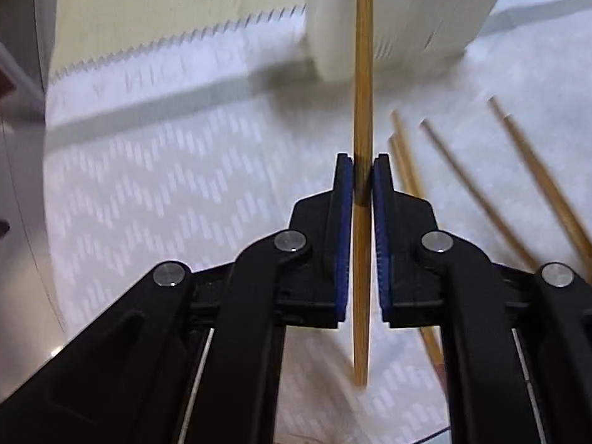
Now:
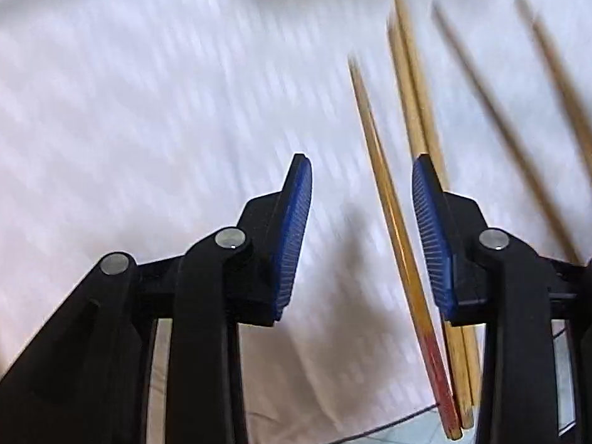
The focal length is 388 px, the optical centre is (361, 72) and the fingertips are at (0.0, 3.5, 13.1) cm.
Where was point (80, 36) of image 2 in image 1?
[152, 158]
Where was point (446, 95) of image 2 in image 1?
[438, 187]
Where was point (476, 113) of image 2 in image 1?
[463, 198]
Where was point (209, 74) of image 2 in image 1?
[260, 187]
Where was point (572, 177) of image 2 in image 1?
[549, 234]
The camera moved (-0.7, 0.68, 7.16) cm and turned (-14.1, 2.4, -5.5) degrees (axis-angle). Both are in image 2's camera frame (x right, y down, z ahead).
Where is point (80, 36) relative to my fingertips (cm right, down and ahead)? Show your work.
Same point in image 1: (152, 158)
Lens distortion: too large to triangulate
Depth ≈ 16.7 cm
Right of the camera ≈ -15.0 cm
Down from the camera ≈ -1.9 cm
From the fingertips = (right, down, depth) − fingertips = (-15.0, -1.9, 16.7) − (0.0, 3.5, 13.1) = (-15.0, -5.4, 3.6) cm
Would the fingertips close on that exact spot? no
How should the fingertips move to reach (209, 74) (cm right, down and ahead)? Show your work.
Same point in image 1: (260, 187)
Lens distortion: small
With the camera's turn undone = (260, 187) rotated by (14.1, -2.4, 5.5) degrees = (241, 79)
Shift in x = 241 − 209 = 32 px
Pixels from centre = 241 − 361 = -120 px
Depth = (focal length × move right − pixels from centre × move ahead) / shift = (388 × (-0.7) − (-120) × 7.16) / 32 = (-271.6 − (-859.2)) / 32 = 587.6 / 32 = 18.4 cm
Right of the camera ≈ -7.6 cm
Down from the camera ≈ 0.1 cm
From the fingertips = (right, down, depth) − fingertips = (-7.6, 0.1, 18.4) − (0.0, 3.5, 13.1) = (-7.6, -3.4, 5.3) cm
Would the fingertips close on that exact spot? no
